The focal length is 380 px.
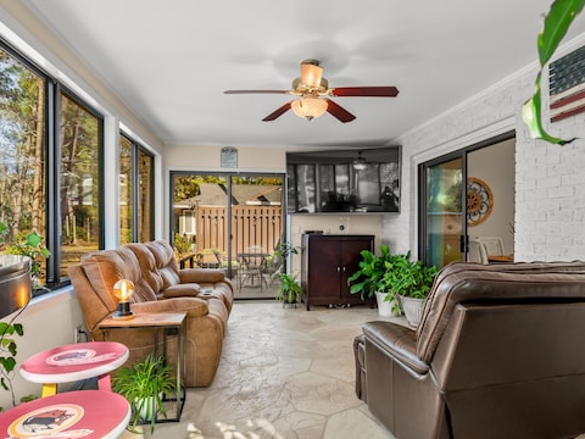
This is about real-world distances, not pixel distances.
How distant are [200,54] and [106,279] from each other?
68.9 inches

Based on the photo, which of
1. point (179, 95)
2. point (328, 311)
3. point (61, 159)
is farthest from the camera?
point (328, 311)

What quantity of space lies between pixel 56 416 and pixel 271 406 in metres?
1.54

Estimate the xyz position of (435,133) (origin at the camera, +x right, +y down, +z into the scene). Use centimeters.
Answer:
(165, -99, 439)

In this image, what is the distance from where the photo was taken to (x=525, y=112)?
18.4 inches

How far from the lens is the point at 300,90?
274 centimetres

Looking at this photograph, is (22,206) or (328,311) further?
(328,311)

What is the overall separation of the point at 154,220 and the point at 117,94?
7.16 ft

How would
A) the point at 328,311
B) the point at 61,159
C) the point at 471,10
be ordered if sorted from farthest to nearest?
the point at 328,311
the point at 61,159
the point at 471,10

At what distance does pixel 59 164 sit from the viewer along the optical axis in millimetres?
2791

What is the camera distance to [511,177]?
5.83 m

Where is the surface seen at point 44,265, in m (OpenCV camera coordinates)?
(-1.80, 0.33, 2.71)

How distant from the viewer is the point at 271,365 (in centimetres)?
308

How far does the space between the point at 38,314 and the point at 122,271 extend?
0.65 metres

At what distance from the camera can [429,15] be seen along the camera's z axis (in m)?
2.30

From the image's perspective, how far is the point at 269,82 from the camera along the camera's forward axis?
10.7ft

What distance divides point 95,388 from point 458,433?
2319 millimetres

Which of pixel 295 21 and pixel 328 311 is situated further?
pixel 328 311

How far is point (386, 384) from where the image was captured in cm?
198

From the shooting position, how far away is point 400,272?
14.9 feet

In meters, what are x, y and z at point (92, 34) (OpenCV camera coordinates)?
(-1.33, -1.22, 2.52)

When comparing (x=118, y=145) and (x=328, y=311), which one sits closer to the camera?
(x=118, y=145)

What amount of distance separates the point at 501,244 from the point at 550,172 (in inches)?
135
